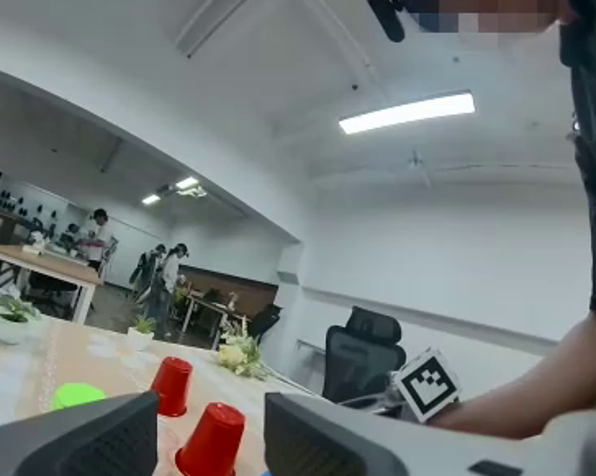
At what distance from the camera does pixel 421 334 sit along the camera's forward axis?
9.015 feet

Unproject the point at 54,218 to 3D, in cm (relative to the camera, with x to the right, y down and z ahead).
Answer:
(-553.5, -70.4, 398.1)

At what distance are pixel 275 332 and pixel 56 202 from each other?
581.3cm

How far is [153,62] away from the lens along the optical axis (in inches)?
84.84

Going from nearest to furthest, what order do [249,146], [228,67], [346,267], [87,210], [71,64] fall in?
[71,64] → [228,67] → [249,146] → [346,267] → [87,210]

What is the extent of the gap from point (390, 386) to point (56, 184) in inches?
268.51

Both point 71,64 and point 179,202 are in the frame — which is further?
point 179,202

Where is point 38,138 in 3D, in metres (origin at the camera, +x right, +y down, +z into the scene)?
(-5.766, -2.750, 3.630)

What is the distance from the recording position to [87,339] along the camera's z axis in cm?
37.4

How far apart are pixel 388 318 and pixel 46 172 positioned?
6.909 metres

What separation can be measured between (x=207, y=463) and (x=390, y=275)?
326.5 cm

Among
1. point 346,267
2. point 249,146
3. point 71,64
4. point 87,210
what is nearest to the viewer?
point 71,64

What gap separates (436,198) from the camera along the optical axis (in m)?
3.290

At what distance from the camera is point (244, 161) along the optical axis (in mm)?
3125

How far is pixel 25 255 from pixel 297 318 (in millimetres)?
3407

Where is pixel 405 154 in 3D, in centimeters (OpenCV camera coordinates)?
(142.3, -108.6, 331.9)

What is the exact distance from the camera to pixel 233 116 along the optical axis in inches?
118.54

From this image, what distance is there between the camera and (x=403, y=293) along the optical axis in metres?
3.009

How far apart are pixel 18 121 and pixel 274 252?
263.97 inches

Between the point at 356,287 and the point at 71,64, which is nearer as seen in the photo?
the point at 71,64

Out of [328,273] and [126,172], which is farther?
[126,172]

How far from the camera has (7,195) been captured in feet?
11.704

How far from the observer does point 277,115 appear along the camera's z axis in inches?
131.51
